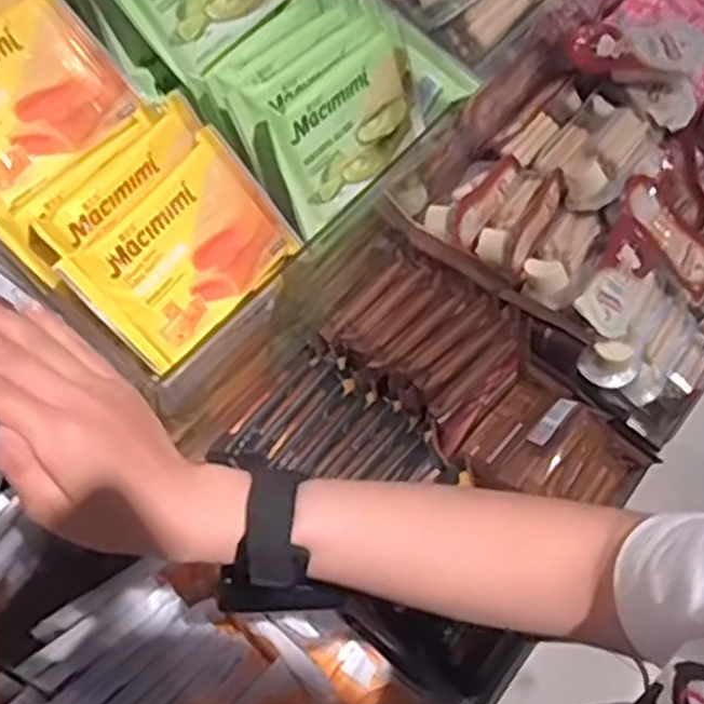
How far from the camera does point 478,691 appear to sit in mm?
663

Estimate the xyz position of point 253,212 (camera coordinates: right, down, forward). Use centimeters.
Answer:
(-5.9, -8.4, 52.8)

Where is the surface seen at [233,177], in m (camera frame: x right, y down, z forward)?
(-0.069, -0.102, 0.518)

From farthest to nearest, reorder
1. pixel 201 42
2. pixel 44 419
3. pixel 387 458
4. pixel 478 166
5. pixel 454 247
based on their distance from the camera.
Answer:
pixel 478 166, pixel 454 247, pixel 387 458, pixel 201 42, pixel 44 419

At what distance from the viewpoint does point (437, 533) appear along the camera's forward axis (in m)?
0.404

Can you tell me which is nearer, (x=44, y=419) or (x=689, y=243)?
(x=44, y=419)

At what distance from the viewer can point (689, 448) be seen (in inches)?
62.66

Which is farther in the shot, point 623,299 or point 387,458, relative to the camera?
point 623,299

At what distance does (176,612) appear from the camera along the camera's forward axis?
0.592 m

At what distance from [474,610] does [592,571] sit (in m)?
0.060

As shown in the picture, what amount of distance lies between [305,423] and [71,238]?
243mm

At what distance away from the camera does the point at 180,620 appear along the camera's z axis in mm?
585

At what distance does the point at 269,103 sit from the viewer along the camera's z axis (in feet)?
1.695

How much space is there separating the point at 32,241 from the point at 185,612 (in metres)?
0.275

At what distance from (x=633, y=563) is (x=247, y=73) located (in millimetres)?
358

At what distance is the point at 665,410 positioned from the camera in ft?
2.602

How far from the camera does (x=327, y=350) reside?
0.685 metres

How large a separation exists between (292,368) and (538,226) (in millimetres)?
268

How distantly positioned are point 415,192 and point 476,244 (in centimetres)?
6.9

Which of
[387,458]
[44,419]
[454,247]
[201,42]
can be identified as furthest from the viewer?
[454,247]

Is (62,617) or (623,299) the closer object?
(62,617)

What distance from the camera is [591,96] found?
32.07 inches

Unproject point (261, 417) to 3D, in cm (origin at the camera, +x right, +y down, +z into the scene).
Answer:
(-6.8, 5.1, 66.0)
